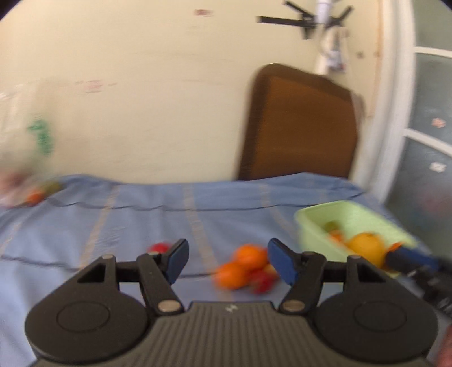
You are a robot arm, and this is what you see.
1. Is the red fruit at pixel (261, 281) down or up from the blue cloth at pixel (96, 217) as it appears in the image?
Down.
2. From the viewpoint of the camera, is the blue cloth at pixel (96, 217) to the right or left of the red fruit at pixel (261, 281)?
Left.
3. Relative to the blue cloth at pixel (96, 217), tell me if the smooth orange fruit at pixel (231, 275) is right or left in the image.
Right.
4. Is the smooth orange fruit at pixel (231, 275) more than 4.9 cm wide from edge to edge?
Nope.
